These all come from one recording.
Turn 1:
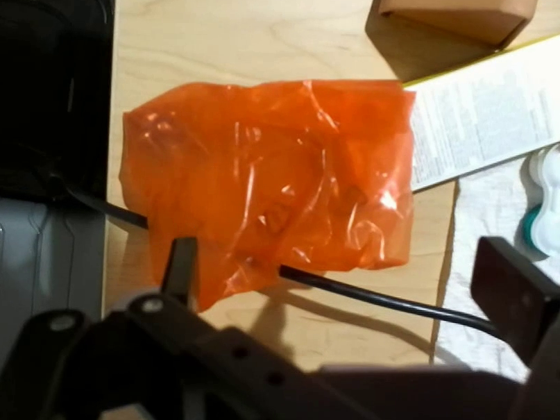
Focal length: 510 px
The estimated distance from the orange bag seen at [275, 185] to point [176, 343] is 14 cm.
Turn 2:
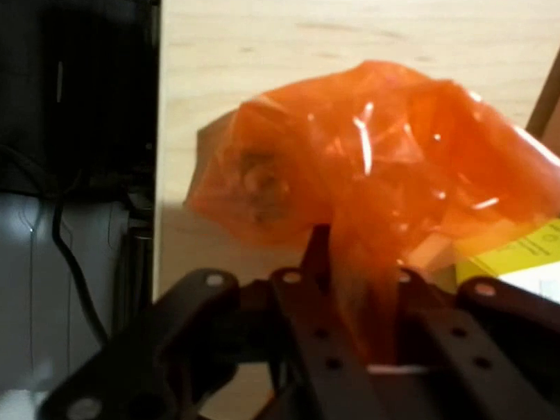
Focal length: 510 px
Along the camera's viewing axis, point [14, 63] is 62 cm out.
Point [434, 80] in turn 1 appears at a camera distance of 25 cm.
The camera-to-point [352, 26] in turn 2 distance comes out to 17 cm.
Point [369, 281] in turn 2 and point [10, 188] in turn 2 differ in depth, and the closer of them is point [369, 281] in turn 2.
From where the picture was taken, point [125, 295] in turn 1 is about 29 cm away.
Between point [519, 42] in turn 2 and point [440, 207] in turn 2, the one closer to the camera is point [440, 207] in turn 2.
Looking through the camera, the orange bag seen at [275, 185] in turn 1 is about 23 cm away.
